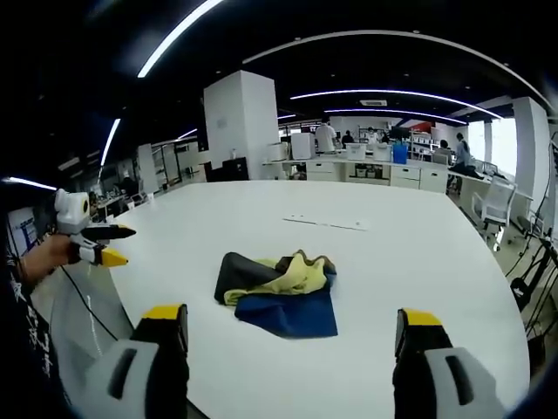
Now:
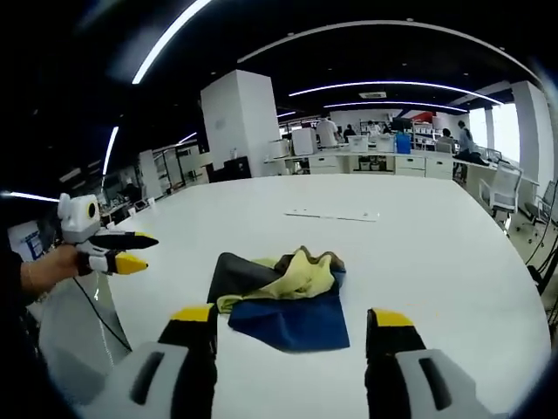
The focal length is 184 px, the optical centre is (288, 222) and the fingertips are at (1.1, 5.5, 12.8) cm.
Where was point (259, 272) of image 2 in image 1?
[261, 271]
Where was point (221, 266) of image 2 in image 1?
[227, 264]
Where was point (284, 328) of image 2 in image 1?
[283, 318]
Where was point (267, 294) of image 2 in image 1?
[268, 290]
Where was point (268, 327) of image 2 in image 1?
[269, 317]
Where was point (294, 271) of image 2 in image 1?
[293, 271]
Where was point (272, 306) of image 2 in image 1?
[273, 300]
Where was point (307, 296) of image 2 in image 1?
[303, 293]
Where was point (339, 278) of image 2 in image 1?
[330, 279]
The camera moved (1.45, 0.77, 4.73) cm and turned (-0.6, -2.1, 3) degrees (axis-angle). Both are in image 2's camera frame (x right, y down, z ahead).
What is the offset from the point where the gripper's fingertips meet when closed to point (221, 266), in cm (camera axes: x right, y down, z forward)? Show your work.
Same point in image 1: (227, 264)
Lens distortion: small
With the camera's turn undone = (227, 264) rotated by (0.6, 2.1, -3) degrees = (237, 264)
Parallax in x = 237 - 221 = 16 px
Pixels from centre = 237 - 288 = -51 px
Depth = (focal length × move right - pixels from centre × move ahead) / parallax = (184 × 1.45 - (-51) × 4.73) / 16 = (266.8 - (-241.23)) / 16 = 508.03 / 16 = 31.8 cm
Right of the camera ≈ -12.3 cm
Down from the camera ≈ 8.1 cm
From the fingertips = (right, down, depth) - fingertips = (-12.3, 8.1, 31.8) - (1.1, 5.5, 12.8) = (-13.4, 2.6, 19.0) cm
Between the fingers? no
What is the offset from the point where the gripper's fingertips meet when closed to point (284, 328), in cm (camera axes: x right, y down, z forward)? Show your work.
Same point in image 1: (283, 318)
Lens distortion: too large to triangulate
Depth ≈ 21.7 cm
Right of the camera ≈ -0.5 cm
Down from the camera ≈ 14.1 cm
From the fingertips = (right, down, depth) - fingertips = (-0.5, 14.1, 21.7) - (1.1, 5.5, 12.8) = (-1.6, 8.6, 8.9) cm
Between the fingers? no
